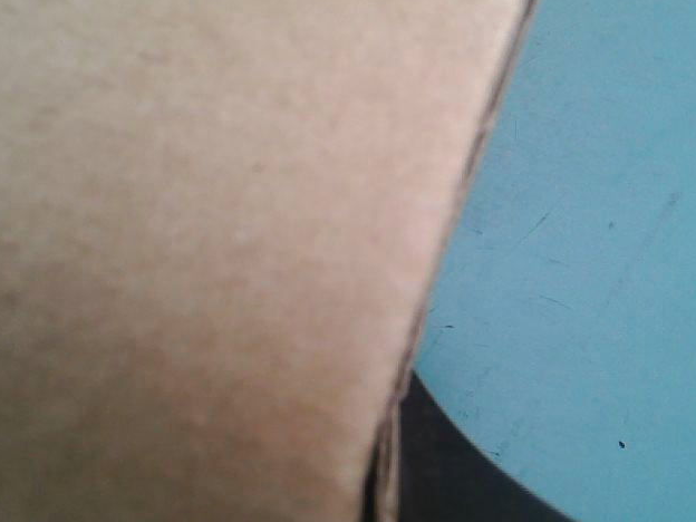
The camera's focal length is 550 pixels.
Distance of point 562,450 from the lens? approximately 0.294 m
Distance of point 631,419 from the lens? approximately 0.295 m
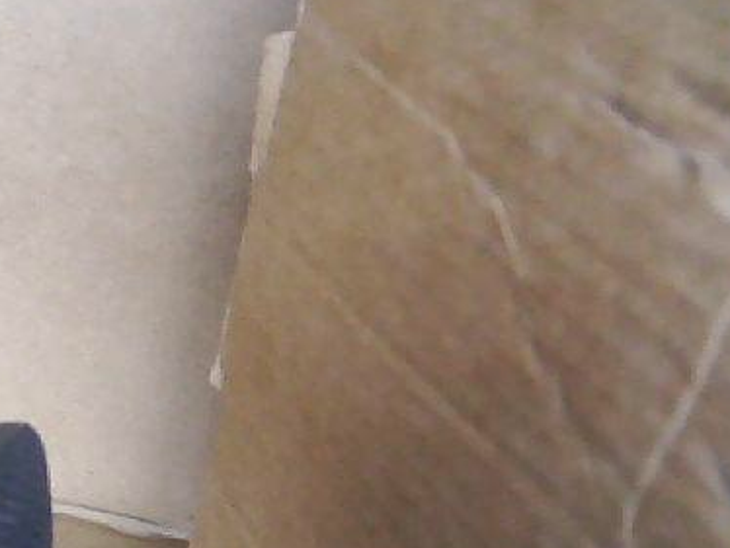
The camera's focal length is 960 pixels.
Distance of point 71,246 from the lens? approximately 0.180 m
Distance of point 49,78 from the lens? approximately 0.170 m
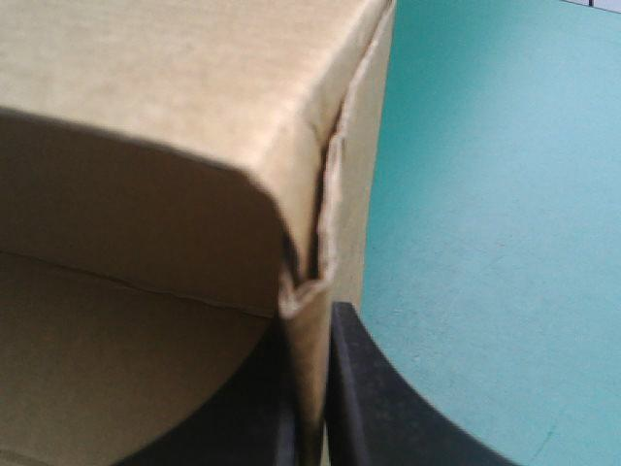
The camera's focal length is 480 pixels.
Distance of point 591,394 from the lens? approximately 0.240 m
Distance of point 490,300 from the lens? approximately 0.273 m
